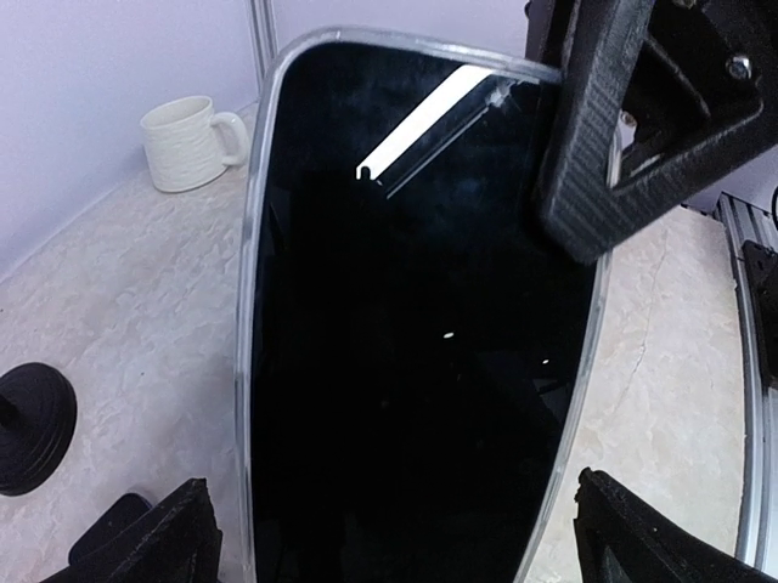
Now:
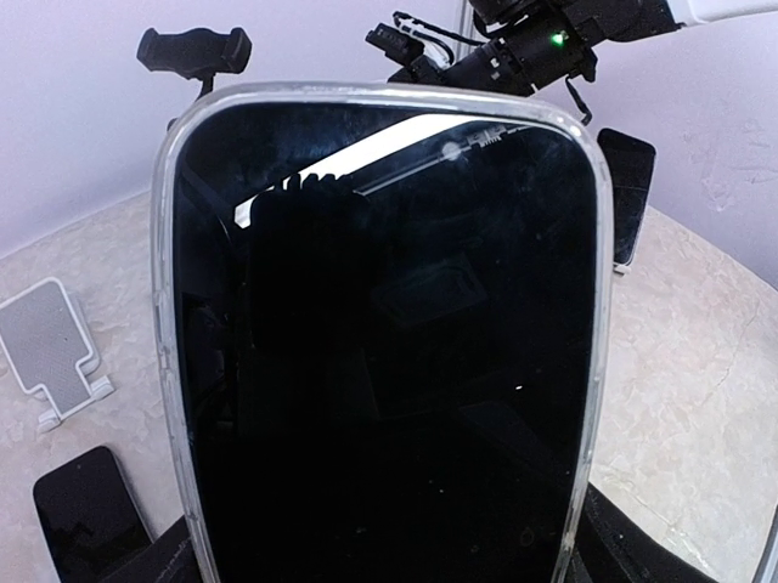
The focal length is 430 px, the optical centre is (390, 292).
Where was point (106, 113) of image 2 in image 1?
out of view
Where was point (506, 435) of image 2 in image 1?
moved
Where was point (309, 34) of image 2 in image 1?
[73, 84]
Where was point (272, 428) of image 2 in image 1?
moved
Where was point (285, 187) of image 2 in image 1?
moved
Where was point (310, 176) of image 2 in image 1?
moved
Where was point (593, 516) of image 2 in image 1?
on the gripper
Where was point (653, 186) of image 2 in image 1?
hidden
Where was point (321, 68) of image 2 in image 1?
[100, 115]
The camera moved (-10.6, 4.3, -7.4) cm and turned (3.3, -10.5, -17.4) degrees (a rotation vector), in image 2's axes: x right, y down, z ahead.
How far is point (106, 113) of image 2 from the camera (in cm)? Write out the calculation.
Same point in image 1: out of view, so can't triangulate
Depth ≈ 40.4 cm
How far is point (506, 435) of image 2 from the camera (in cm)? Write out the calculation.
Same point in image 1: it moved, so can't triangulate
Depth ≈ 6.8 cm
